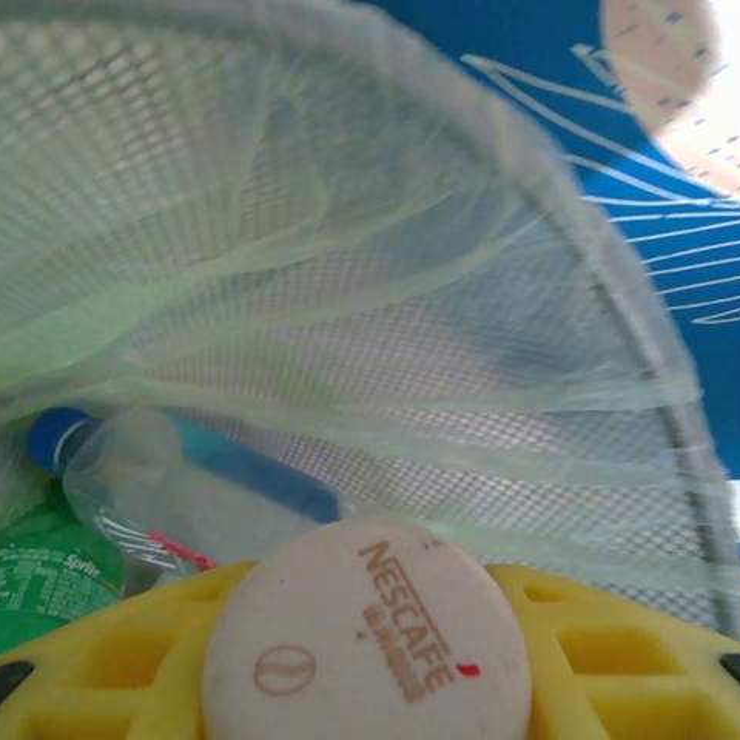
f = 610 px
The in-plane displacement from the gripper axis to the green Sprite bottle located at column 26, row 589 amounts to 0.132 m left and 0.104 m down.
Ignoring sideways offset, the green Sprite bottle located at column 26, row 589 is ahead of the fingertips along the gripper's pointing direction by 0.101 m.
